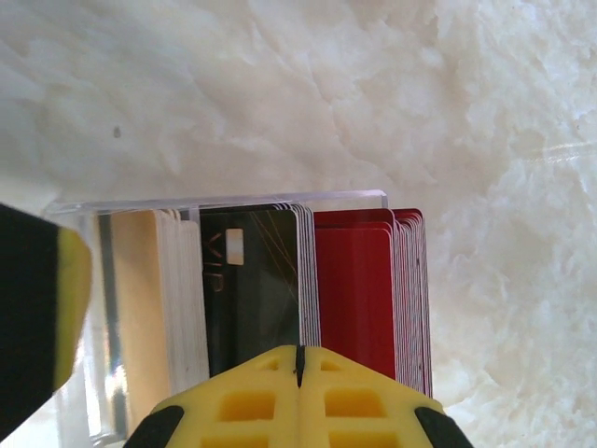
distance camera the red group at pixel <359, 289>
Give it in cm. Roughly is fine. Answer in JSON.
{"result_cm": 12}

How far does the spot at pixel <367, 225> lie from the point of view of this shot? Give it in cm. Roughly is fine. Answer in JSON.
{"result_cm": 12}

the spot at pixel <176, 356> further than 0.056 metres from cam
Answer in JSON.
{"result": true}

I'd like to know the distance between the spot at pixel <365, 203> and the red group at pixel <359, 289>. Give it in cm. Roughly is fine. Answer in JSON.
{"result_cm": 10}

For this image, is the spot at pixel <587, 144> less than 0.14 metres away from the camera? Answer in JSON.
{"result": false}

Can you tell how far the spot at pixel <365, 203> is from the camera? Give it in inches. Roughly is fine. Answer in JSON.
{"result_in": 8}

